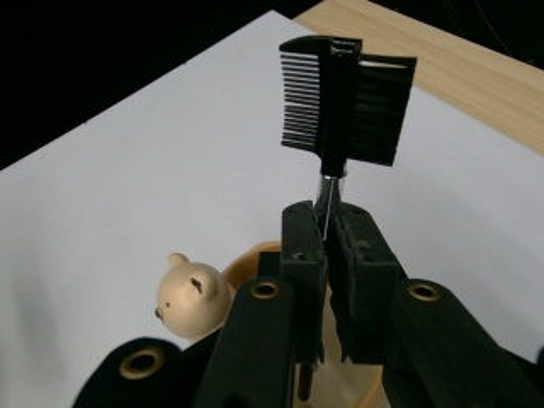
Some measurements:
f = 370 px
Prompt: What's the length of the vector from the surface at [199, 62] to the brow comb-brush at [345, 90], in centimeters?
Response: Approximately 36.0 centimeters.

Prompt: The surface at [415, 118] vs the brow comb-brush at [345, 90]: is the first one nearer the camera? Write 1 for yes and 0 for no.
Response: 0

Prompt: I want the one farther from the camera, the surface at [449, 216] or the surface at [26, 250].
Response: The surface at [26, 250].

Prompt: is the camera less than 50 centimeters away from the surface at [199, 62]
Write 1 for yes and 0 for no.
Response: 1

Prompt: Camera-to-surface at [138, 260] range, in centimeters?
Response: Approximately 27.1 centimeters.

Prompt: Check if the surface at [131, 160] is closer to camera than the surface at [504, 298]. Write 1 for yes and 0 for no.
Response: 0

